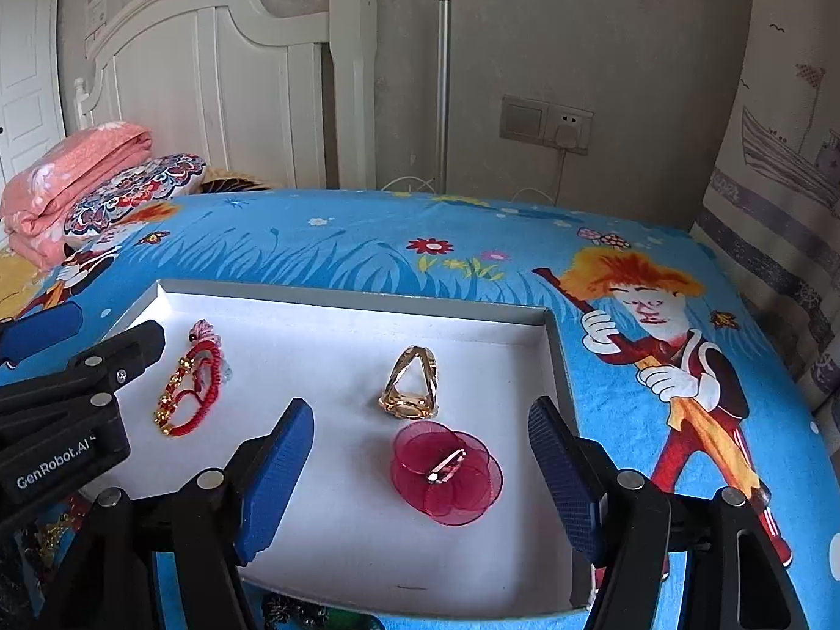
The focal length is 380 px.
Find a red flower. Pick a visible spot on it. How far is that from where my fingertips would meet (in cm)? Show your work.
Where the fingertips would meet: pixel (425, 414), depth ≈ 12.9 cm
Red flower: pixel (421, 244), depth ≈ 34.5 cm
Forward = object depth - fingertip depth = 34.5 - 12.9 = 21.6 cm
Right of the fingertips ≈ -0.2 cm
Down from the fingertips ≈ -9.8 cm
Straight-line distance = √(forward² + right² + down²) = √(21.6² + (-0.2)² + (-9.8)²) = 23.7 cm
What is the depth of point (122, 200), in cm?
54.1
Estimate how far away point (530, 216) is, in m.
0.411
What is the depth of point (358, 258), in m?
0.324
